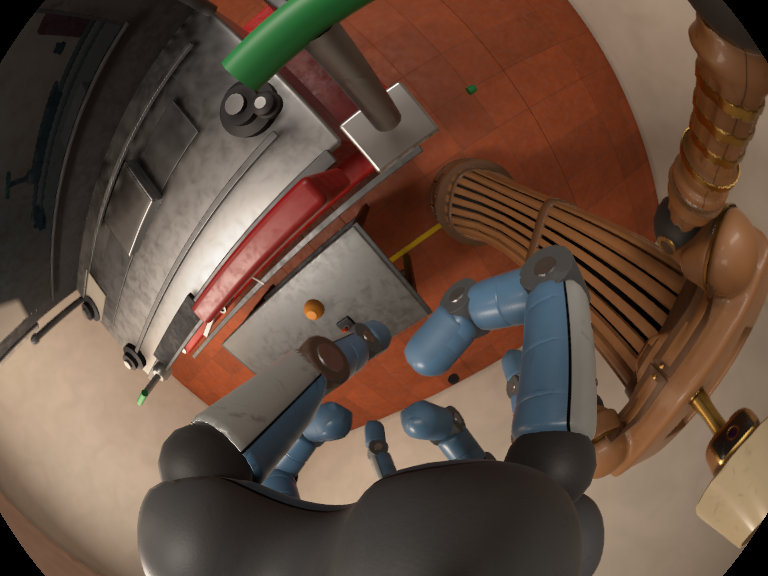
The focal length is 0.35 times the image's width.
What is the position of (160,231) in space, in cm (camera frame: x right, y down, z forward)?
(-80.4, -20.3, 71.5)

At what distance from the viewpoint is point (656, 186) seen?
1.594m

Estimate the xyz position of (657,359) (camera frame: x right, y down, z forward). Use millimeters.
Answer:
(491, 128, 289)

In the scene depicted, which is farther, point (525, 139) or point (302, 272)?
point (525, 139)

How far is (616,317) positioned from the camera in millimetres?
516

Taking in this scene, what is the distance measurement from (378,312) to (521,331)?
70.91 inches

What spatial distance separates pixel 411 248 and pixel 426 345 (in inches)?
78.30

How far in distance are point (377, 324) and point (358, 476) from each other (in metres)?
3.221

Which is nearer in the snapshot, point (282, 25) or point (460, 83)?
point (282, 25)

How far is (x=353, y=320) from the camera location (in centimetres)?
139.2

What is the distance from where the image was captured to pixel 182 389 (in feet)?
9.907

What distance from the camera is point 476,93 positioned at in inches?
58.40

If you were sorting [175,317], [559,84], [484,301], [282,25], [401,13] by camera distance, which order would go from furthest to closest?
[559,84]
[401,13]
[175,317]
[282,25]
[484,301]

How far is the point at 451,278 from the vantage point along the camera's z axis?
7.150ft

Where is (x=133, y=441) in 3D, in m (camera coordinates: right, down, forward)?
(-3.159, 1.936, 1.907)

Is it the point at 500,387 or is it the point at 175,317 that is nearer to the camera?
the point at 175,317

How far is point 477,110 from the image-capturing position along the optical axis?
1.546m

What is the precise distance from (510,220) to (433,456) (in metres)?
2.231

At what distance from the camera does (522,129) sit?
158.1 centimetres

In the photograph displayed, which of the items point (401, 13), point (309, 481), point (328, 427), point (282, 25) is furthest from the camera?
point (309, 481)

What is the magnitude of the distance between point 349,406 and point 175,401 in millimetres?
2614

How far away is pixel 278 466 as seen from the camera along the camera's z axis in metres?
0.125

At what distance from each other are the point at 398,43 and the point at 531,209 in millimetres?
1505
